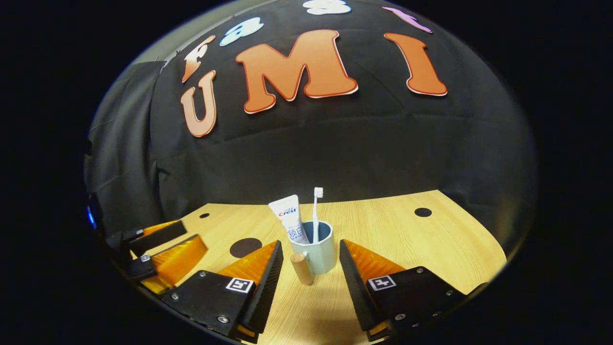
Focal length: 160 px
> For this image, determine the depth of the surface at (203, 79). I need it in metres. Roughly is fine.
Approximately 0.38 metres.
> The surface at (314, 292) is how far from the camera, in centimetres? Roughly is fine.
Approximately 17 centimetres.
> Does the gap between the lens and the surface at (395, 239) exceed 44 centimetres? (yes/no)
No.
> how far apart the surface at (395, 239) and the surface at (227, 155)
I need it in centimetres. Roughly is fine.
Approximately 60 centimetres.
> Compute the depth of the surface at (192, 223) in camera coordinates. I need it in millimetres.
Approximately 434 millimetres.
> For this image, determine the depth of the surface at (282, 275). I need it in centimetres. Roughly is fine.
Approximately 21 centimetres.
